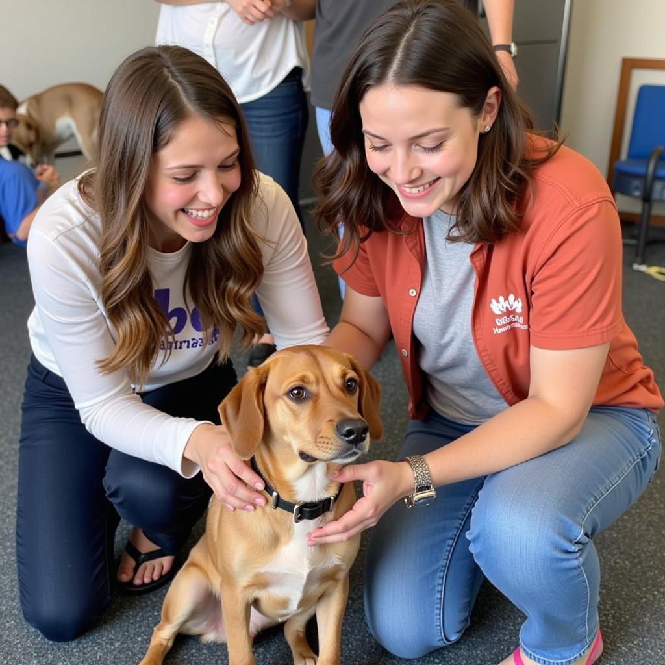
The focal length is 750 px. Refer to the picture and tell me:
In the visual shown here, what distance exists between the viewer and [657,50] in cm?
436

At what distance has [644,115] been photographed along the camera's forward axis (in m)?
4.29

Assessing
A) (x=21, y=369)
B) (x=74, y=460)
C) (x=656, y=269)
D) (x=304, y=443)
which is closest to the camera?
(x=304, y=443)

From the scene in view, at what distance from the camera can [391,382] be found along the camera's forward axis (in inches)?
104

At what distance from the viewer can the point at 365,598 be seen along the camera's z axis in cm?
155

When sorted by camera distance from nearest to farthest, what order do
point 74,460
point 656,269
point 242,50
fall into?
1. point 74,460
2. point 242,50
3. point 656,269

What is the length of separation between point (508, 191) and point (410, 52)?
299 millimetres

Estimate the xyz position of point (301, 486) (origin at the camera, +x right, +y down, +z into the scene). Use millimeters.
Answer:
(-55, 269, 1312)

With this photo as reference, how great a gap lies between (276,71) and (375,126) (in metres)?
1.39

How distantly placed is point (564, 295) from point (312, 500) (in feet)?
1.85

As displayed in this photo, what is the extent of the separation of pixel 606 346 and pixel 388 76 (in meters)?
0.60

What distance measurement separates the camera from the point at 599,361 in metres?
1.31

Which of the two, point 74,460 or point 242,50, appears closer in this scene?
point 74,460

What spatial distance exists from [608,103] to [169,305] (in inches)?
154

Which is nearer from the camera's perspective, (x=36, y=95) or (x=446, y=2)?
(x=446, y=2)

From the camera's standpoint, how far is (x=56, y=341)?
1.47m

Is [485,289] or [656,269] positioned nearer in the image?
[485,289]

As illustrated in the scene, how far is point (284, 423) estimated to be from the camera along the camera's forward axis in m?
1.27

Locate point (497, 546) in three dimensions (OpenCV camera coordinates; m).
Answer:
(0.29, 0.37, 1.31)

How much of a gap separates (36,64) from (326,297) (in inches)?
88.6

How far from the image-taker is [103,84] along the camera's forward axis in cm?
454

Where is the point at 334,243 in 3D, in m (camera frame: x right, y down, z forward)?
(0.01, -0.20, 1.65)

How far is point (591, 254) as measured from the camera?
1266 mm
